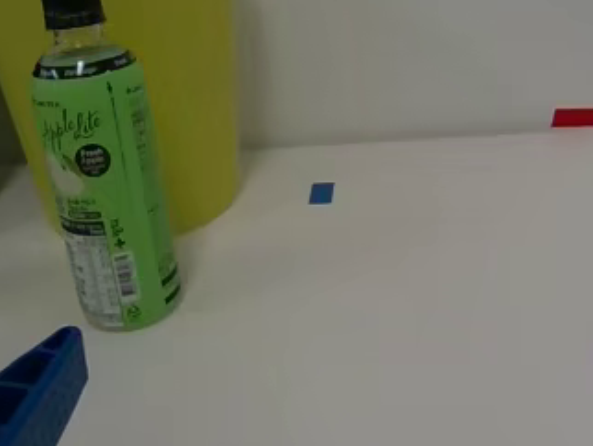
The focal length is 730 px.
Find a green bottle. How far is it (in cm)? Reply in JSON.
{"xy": [91, 111], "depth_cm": 38.5}
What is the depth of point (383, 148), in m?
0.681
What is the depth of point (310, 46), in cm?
66.5
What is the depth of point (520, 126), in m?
0.700
